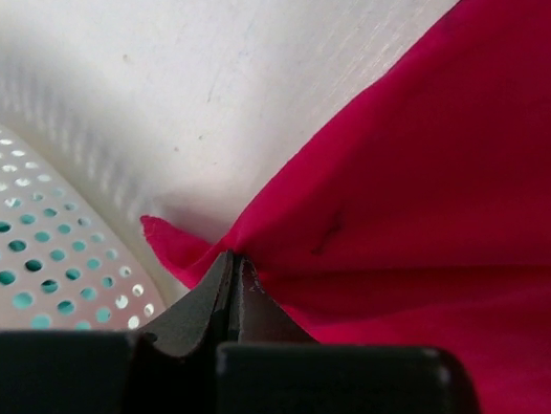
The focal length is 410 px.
Ranking the point at 414,328 and the point at 505,227 by distance from the camera, which comes out farther?
the point at 414,328
Which has more distance from the camera: the point at 455,46 or the point at 331,318?
the point at 331,318
please estimate depth for the point at 43,8
Use cm.
18.7 cm
